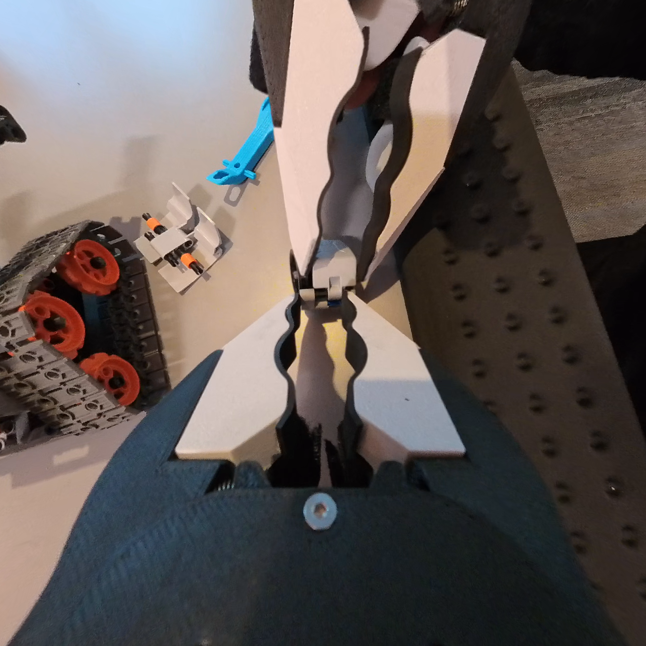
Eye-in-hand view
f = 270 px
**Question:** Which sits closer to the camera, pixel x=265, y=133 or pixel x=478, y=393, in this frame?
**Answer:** pixel x=478, y=393

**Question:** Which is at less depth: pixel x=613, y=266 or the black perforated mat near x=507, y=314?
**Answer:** the black perforated mat near x=507, y=314

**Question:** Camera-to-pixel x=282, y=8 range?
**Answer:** 8.5 cm

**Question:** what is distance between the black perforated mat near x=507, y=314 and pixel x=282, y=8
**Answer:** 16.1 cm

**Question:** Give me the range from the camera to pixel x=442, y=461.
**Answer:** 6.2 cm

